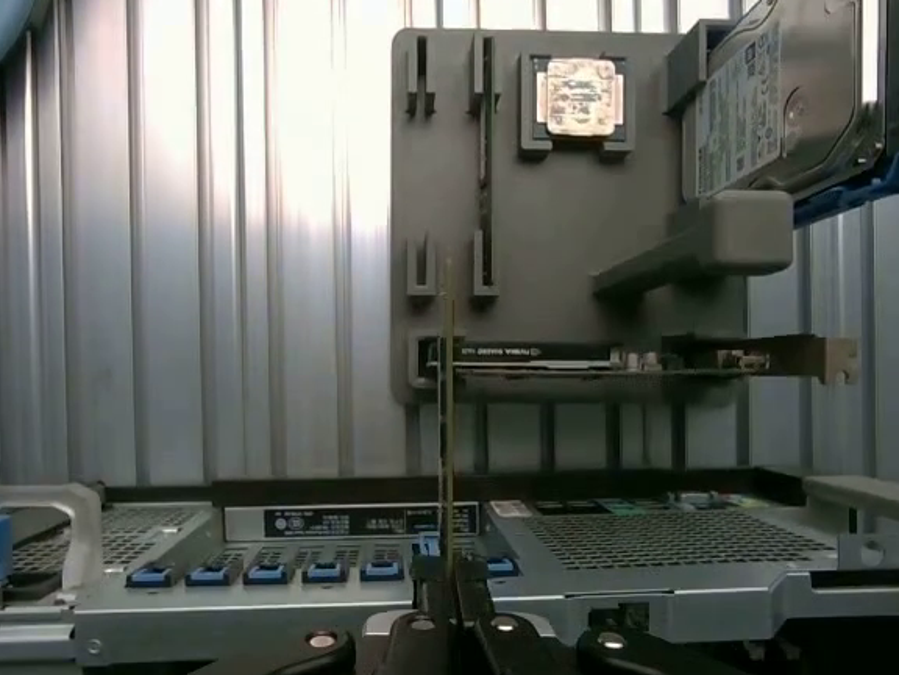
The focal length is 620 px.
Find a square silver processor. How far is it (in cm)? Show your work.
Pixel: (579, 100)
Edge pixels: (539, 97), (621, 97)
Span in pixels = 621 - 539 = 82 px
Actual span: about 4.7 cm
Distance = focal length * actual span / span in pixels = 620 * 4.7 / 82 = 35.5 cm
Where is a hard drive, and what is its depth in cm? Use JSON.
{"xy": [784, 117], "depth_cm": 25.8}
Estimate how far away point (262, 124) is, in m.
0.359
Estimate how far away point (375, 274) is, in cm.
35.8
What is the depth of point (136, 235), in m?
0.356
